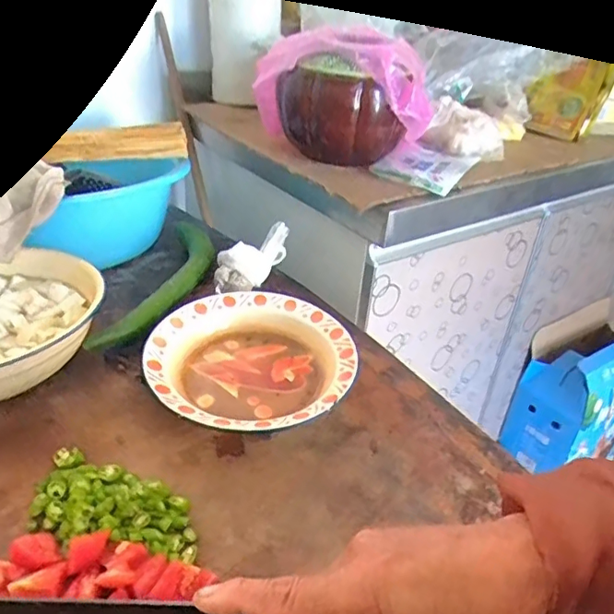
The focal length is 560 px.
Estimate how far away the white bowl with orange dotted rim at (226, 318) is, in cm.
57.6
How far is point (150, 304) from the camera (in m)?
0.694
